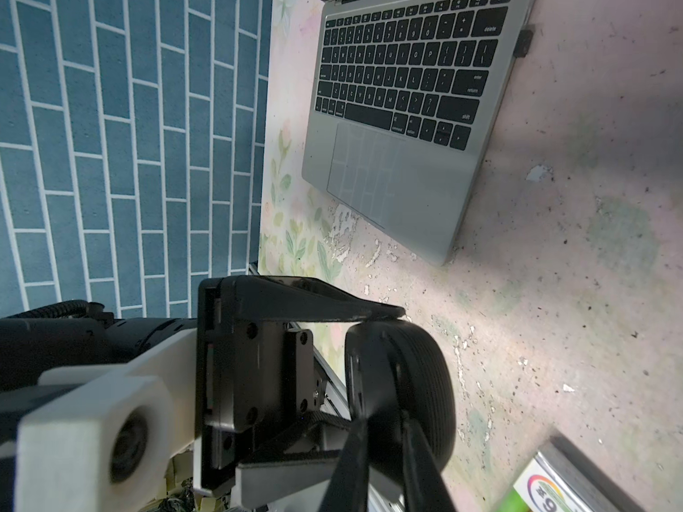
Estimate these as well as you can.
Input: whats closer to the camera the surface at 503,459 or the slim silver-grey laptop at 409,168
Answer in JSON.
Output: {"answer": "surface at 503,459"}
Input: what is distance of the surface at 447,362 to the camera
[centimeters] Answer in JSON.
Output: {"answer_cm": 26.9}
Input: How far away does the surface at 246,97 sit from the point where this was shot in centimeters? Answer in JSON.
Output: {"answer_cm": 64.2}
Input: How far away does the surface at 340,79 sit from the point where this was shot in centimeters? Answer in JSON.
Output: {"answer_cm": 38.6}
